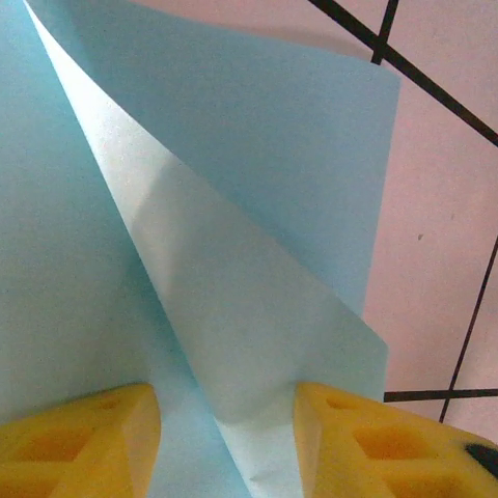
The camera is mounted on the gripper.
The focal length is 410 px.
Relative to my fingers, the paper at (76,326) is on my left.
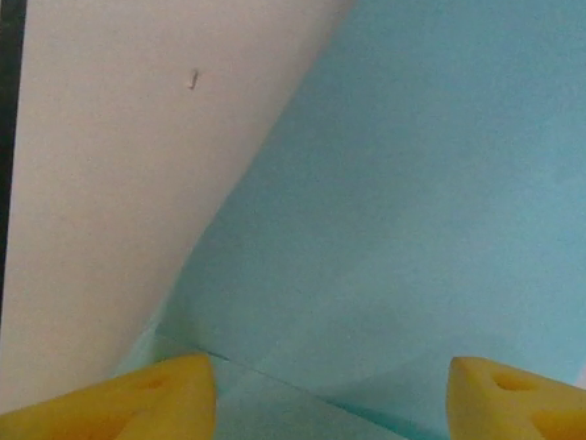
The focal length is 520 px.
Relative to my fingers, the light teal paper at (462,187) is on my right.
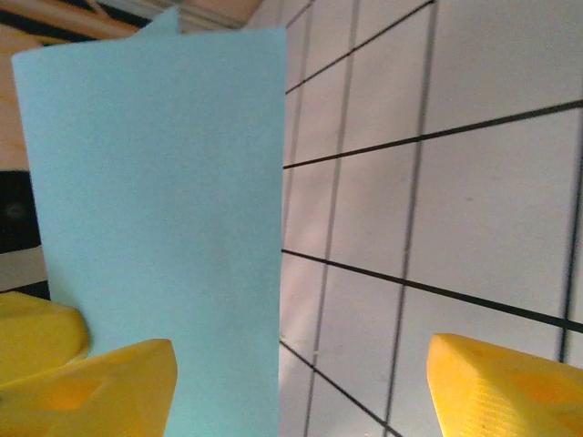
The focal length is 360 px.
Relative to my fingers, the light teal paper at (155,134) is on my left.
